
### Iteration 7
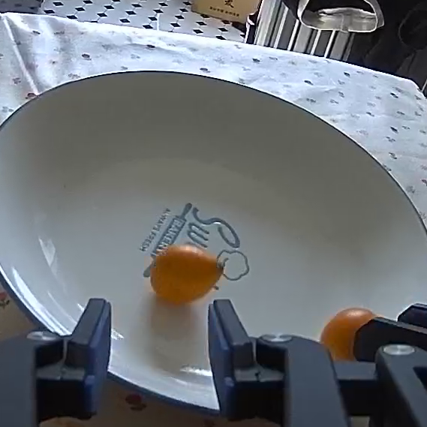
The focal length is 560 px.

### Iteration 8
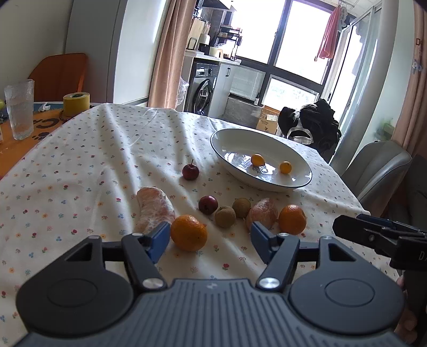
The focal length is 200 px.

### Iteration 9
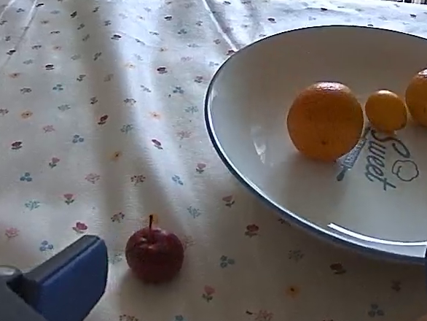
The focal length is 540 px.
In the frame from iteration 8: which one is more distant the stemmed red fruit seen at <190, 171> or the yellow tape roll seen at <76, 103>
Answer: Of the two, the stemmed red fruit seen at <190, 171> and the yellow tape roll seen at <76, 103>, the farther is the yellow tape roll.
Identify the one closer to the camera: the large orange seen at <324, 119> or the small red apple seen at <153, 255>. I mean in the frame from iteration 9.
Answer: Of the small red apple seen at <153, 255> and the large orange seen at <324, 119>, the one nearer the lens is the small red apple.
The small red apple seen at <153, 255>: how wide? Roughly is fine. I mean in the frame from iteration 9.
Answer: The real-world width of the small red apple seen at <153, 255> is close to 1 in.
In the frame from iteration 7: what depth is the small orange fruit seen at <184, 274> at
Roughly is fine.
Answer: The camera is separated from the small orange fruit seen at <184, 274> by 9 in.
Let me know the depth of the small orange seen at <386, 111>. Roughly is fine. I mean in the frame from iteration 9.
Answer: Looking through the camera, the small orange seen at <386, 111> is about 13 in away.
